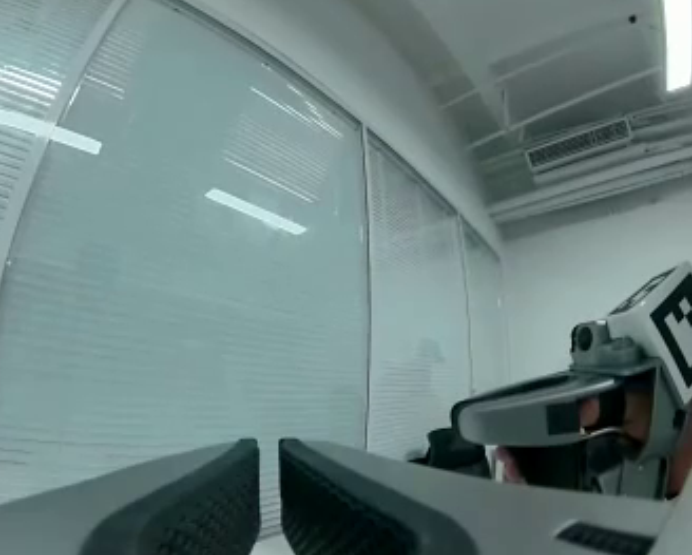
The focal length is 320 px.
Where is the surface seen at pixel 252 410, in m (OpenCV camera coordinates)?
(-0.247, 0.370, 0.807)

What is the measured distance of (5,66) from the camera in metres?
0.410

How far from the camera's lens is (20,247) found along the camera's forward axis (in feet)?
1.415

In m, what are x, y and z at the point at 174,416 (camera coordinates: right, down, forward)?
(-0.388, 0.331, 0.628)

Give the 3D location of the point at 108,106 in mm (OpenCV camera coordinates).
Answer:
(-604, -475, 637)

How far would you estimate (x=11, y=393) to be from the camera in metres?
0.368

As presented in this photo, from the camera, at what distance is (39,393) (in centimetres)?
41.1

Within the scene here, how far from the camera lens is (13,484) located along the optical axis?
0.321m

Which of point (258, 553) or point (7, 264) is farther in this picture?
point (258, 553)

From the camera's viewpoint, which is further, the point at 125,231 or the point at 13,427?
the point at 125,231

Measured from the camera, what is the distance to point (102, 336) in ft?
1.775

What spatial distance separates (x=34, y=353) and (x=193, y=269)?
0.432 metres

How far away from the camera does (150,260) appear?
67.2 centimetres

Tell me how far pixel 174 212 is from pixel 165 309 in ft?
0.875

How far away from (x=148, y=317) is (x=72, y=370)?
210 mm

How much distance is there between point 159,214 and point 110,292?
247 mm

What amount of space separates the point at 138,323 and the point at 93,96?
2.071ft

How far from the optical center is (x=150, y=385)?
60.3cm

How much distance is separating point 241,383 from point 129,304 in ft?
1.201

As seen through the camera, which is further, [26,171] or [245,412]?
[245,412]

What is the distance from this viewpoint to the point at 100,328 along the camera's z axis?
21.35 inches
